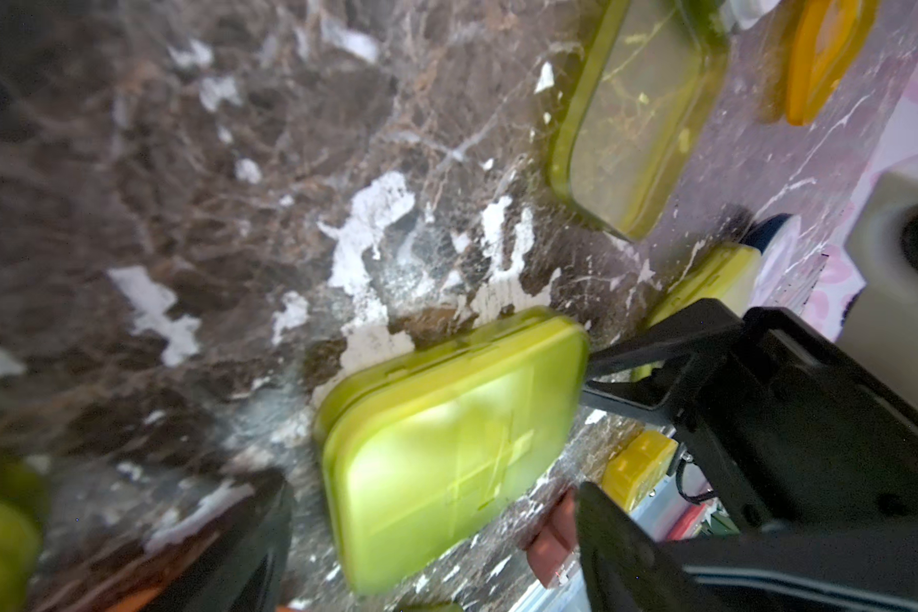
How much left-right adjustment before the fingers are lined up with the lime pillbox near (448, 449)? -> Right 4 mm.
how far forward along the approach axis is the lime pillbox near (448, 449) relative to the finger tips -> 6 mm.
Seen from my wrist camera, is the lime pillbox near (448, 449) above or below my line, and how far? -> Up 11 mm.
